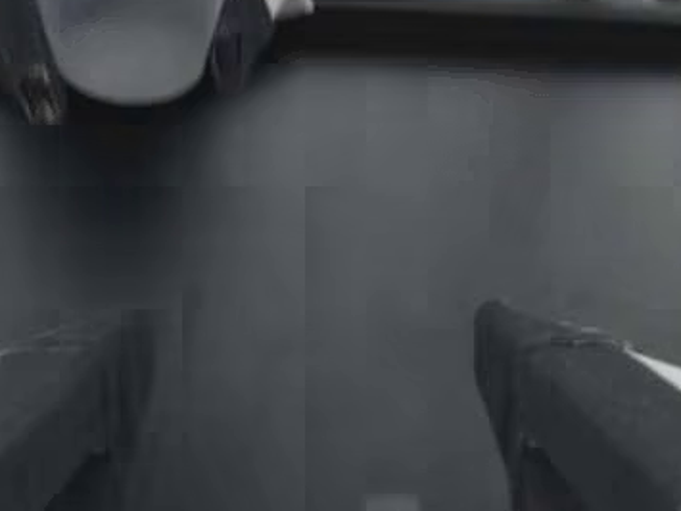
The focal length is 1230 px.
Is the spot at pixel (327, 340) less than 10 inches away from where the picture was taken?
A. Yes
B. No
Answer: B
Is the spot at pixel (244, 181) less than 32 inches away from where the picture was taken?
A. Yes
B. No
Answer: A
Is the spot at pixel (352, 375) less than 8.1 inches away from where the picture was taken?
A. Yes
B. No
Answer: B
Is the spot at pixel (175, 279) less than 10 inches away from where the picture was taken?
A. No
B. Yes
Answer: A
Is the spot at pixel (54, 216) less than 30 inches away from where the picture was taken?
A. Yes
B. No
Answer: A
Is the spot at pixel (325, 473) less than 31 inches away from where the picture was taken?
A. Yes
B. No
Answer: A
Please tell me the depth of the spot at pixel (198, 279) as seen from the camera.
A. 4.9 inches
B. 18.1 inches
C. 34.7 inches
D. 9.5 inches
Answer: B
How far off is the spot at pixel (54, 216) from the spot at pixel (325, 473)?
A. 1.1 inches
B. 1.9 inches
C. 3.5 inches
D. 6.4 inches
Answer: D
